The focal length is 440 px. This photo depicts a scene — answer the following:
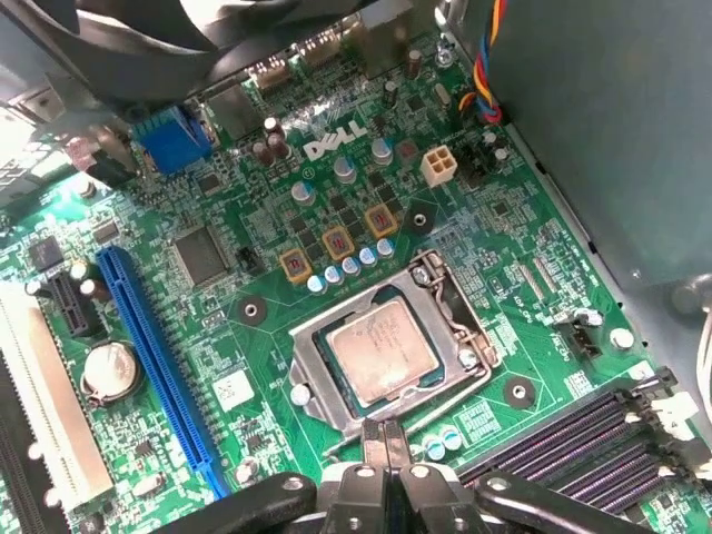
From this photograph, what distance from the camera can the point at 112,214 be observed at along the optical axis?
0.178m

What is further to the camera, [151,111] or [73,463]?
[73,463]

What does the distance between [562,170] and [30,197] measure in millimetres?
216

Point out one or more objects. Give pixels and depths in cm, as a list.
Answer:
- cpu (384, 350): 16.1 cm

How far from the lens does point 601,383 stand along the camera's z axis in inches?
6.39

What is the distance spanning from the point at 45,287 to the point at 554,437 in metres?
0.197

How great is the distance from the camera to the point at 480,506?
94 mm

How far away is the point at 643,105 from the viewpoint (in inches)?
4.76

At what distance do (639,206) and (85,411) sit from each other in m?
0.212

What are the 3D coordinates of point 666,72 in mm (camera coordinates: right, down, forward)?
(78, -50, 109)

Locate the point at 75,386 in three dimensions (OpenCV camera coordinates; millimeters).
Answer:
(-109, 44, 169)

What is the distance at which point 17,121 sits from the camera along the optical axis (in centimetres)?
14.3

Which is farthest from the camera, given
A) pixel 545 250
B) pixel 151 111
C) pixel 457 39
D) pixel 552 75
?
pixel 457 39

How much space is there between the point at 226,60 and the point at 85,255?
4.02 inches

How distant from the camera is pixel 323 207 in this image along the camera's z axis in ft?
0.574

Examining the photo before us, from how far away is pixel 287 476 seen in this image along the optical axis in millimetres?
98

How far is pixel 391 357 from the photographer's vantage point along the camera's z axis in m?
0.160

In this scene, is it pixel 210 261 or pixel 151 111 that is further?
pixel 210 261
